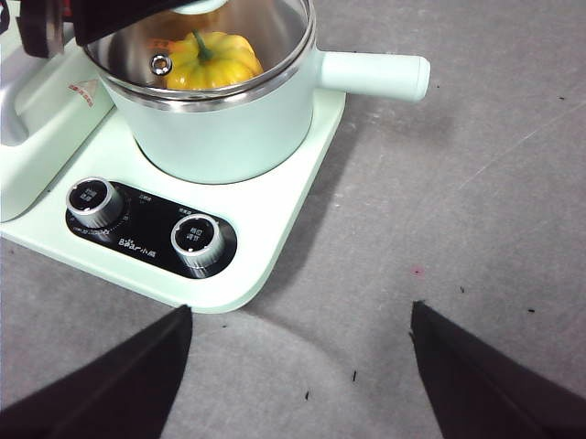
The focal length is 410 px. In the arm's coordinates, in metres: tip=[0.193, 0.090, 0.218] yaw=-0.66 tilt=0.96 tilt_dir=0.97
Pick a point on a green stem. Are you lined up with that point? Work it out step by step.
Green stem: at (206, 54)
Going straight down, the gripper lands at: (323, 418)
Offset right in the picture ≈ -0.081 m
Offset up in the picture ≈ 0.236 m
Picture right, in the arm's axes = (cos(yaw), sin(yaw)) = (cos(-0.66), sin(-0.66)) = (0.790, -0.613)
Picture up, in the arm's axes = (-sin(yaw), cos(yaw)) = (0.613, 0.790)
Move = offset right × picture right + offset up × picture up = -0.081 × (0.790, -0.613) + 0.236 × (0.613, 0.790) = (0.081, 0.236) m
Goal = tip + move = (0.193, 0.090) + (0.081, 0.236) = (0.274, 0.326) m
Distance to move = √(0.081² + 0.236²) = 0.250 m
Lined up (within 0.02 m)? 0.250 ≥ 0.02, so no
